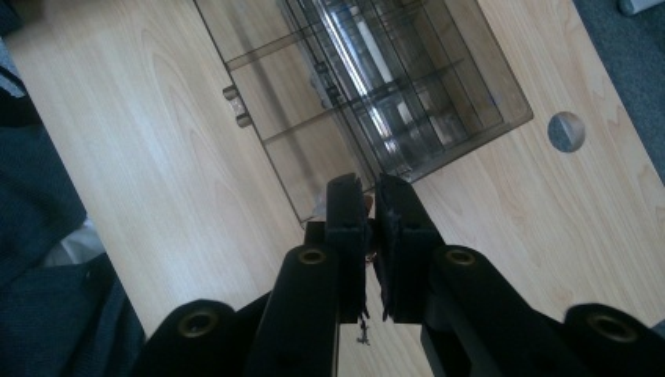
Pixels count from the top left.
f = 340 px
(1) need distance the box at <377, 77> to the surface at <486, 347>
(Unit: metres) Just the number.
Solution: 0.26
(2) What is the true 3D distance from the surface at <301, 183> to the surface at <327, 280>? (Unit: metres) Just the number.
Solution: 0.30
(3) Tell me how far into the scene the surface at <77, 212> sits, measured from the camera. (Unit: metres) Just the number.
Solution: 0.38
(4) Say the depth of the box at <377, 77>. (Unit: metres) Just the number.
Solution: 0.29
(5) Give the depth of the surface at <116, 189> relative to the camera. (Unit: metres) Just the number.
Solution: 0.34
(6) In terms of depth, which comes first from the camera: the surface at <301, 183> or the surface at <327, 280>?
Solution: surface at <327, 280>
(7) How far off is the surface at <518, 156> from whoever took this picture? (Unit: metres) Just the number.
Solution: 0.39
